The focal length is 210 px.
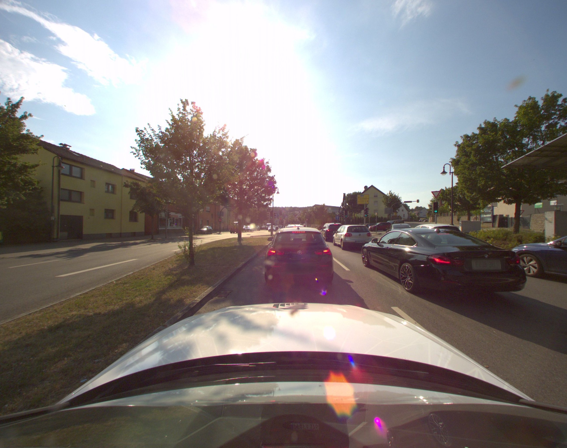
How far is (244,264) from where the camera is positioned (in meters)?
7.55

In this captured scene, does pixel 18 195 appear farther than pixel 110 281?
Yes

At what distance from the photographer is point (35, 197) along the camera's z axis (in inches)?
652

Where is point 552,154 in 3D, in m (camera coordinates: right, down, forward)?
(11.63, -2.98, 9.33)

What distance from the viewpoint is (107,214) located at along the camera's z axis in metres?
22.7

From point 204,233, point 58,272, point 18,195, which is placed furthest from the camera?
point 204,233

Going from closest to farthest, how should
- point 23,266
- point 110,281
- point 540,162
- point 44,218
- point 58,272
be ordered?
point 110,281
point 58,272
point 23,266
point 540,162
point 44,218

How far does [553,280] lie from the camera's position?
539 centimetres

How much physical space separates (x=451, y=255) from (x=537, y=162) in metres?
11.2

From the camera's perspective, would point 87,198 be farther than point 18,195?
Yes

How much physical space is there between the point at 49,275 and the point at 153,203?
17358mm

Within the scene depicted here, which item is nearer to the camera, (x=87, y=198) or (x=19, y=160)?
(x=19, y=160)

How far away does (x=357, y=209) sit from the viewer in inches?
2037

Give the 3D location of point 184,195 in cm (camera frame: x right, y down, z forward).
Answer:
(-302, -79, 622)

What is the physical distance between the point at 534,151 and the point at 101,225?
106 feet

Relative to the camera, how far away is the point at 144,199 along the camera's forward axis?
21168mm

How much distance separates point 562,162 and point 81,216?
33371mm

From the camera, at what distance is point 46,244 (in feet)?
53.4

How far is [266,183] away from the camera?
1671 cm

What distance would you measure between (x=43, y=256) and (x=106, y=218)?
524 inches

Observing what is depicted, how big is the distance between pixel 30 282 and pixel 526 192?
72.9 ft

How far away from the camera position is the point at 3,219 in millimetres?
14455

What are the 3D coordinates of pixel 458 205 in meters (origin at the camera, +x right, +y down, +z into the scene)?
(19.10, -1.96, 23.73)
